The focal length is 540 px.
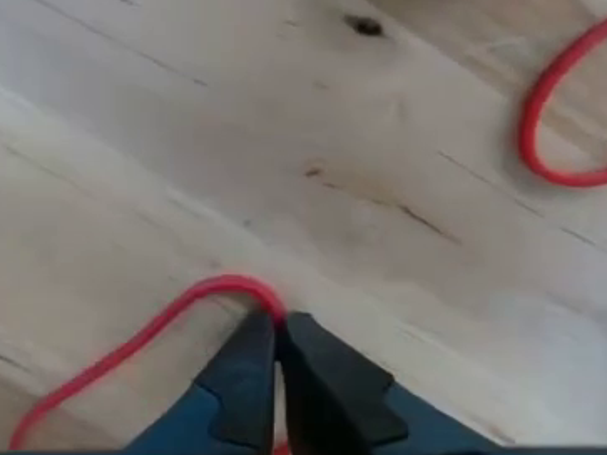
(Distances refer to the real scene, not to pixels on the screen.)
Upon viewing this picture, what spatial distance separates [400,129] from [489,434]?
0.070m

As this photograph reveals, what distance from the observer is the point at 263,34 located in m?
0.091

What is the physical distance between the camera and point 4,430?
11.4 centimetres

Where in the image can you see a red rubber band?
[119, 362]

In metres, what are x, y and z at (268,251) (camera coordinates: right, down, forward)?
(-0.007, 0.005, 0.104)

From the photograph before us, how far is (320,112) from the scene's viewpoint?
0.316 feet

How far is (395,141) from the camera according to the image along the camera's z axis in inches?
3.90

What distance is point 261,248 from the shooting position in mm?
104

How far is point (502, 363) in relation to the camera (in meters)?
0.116

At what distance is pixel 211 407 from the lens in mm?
64

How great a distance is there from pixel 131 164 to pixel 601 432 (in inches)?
4.46

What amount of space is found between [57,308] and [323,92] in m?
0.067

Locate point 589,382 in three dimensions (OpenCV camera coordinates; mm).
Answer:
(58, 32, 119)

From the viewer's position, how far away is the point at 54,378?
0.110 metres

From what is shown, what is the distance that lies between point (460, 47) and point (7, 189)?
84 millimetres
